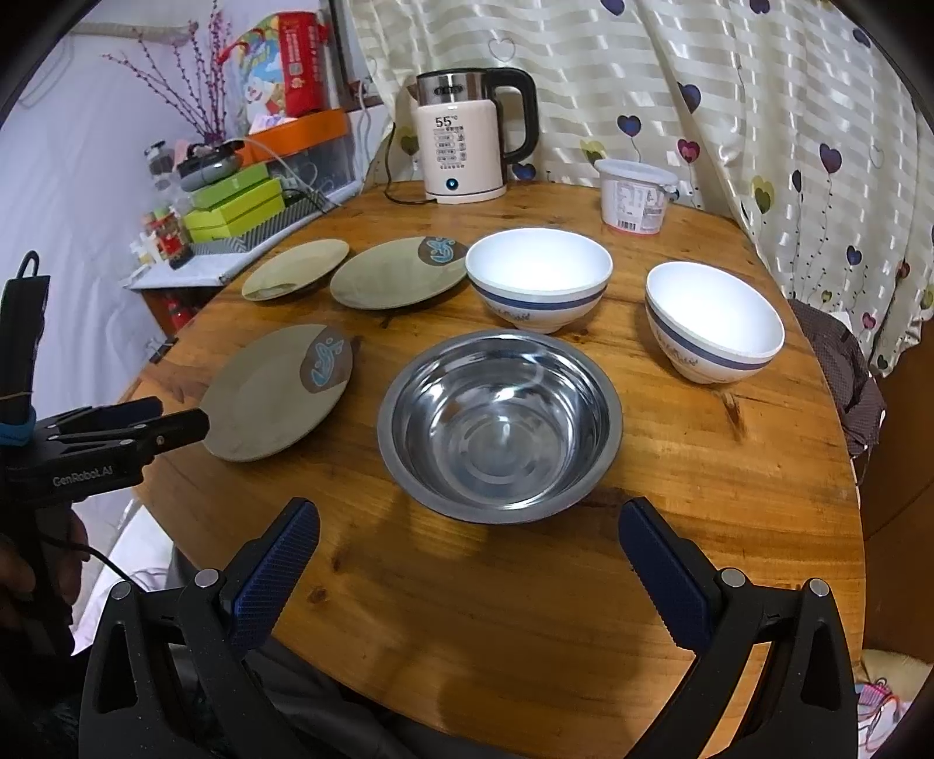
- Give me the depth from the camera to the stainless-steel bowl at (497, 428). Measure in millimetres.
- Depth: 218 millimetres.
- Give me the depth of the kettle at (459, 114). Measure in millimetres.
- Depth: 421 millimetres.
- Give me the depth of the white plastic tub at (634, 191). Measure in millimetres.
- Depth: 361 millimetres.
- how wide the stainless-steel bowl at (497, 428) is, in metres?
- 0.127 metres or so.
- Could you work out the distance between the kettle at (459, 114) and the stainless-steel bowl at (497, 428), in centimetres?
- Roughly 49.1 centimetres.
